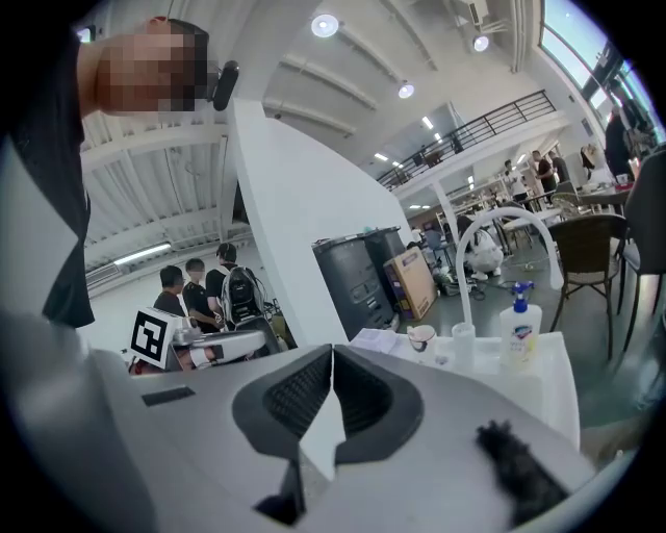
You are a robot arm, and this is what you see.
Question: What is the distance between the camera and the cup seen at (423, 336) in m?
Answer: 0.38 metres

Question: Find the depth of the surface at (467, 217). I need it in m.
Answer: 1.67 metres

Question: Is distance camera to the surface at (343, 207) smaller than 5 metres? Answer yes or no.
Answer: yes

Question: Say the depth of the surface at (214, 210). I need it in m.
Answer: 2.35 metres

Question: For this image, is the surface at (454, 252) less than 2 metres away from the camera? Answer yes or no.
Answer: no

Question: Camera-to-surface at (374, 213) range in m?
Answer: 2.80 metres

Question: In the actual world, the surface at (374, 213) is how far from the cup seen at (423, 336) in m?
Answer: 2.73 metres

Question: What's the distance from my viewpoint to the surface at (455, 185) in m?
Answer: 4.93 metres

